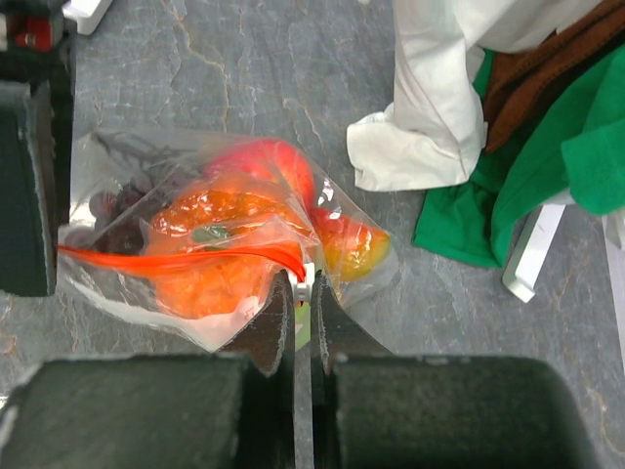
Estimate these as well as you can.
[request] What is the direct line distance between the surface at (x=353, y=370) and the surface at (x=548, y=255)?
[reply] 21.1 inches
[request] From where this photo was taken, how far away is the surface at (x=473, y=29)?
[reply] 11.7 inches
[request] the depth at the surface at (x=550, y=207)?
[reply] 18.7 inches
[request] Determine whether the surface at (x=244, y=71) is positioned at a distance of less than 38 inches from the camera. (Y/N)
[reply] Y
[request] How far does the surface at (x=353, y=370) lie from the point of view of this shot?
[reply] 1.5 inches
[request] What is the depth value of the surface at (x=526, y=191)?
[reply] 13.8 inches
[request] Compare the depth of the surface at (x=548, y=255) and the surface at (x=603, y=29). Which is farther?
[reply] the surface at (x=548, y=255)
